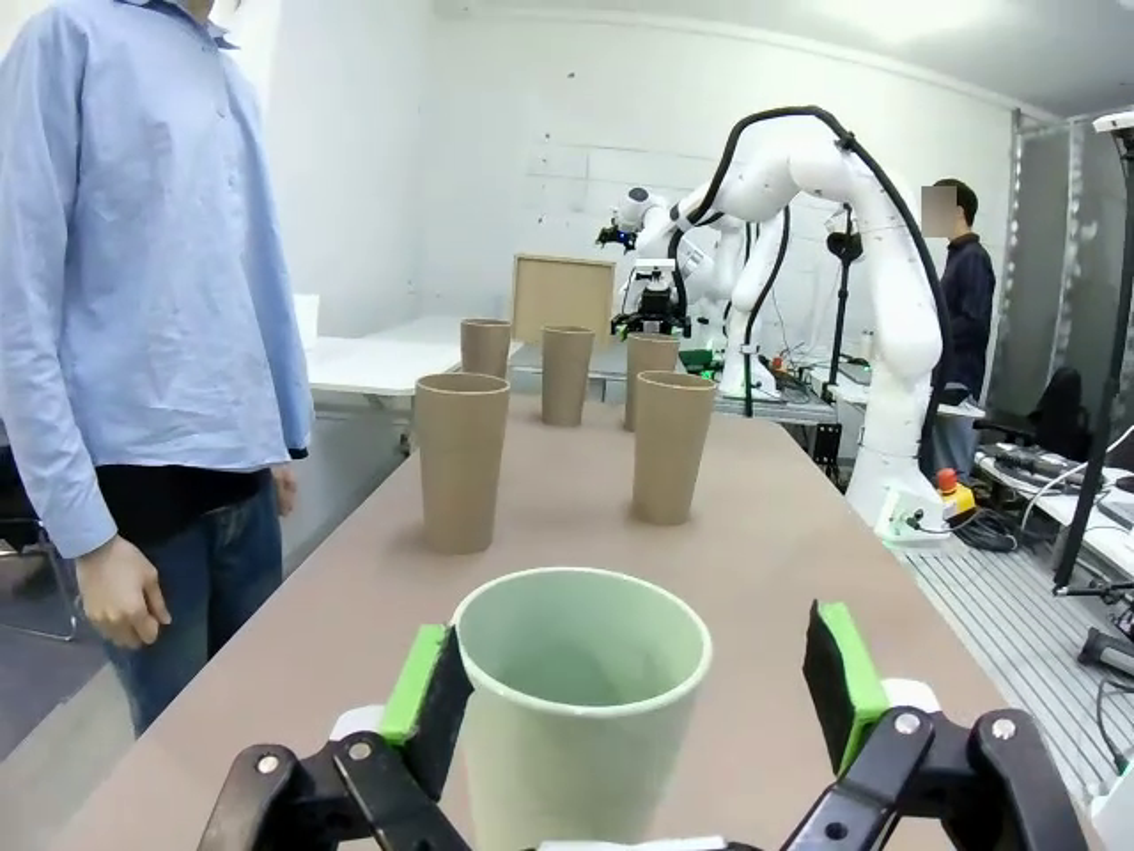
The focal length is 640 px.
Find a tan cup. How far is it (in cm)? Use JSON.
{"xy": [458, 406], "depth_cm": 54.4}
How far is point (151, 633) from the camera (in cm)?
56.8
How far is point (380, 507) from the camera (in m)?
0.679
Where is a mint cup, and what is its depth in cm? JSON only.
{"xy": [589, 660], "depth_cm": 25.4}
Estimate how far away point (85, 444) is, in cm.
54.2
